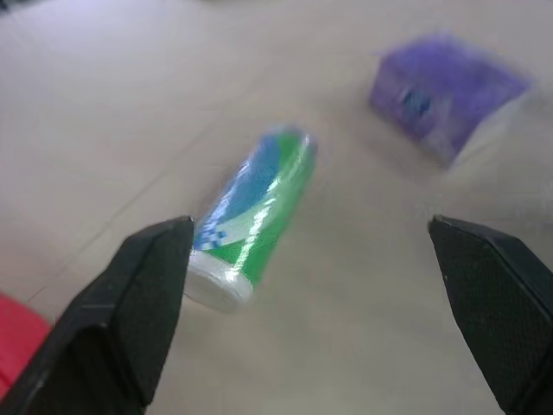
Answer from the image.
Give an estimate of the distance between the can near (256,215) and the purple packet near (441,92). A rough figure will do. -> 7in
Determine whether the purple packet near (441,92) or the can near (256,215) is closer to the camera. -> The can is the nearer one.
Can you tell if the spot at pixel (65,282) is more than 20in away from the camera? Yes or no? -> no
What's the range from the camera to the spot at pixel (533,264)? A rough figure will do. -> Around 3in.
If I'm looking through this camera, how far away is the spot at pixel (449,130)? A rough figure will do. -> It's about 11in away.
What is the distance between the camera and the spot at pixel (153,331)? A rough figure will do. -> I'd say 3in.
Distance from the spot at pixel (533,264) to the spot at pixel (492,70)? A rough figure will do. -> They're about 11in apart.
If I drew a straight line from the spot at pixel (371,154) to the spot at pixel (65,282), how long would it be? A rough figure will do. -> It's about 10in.
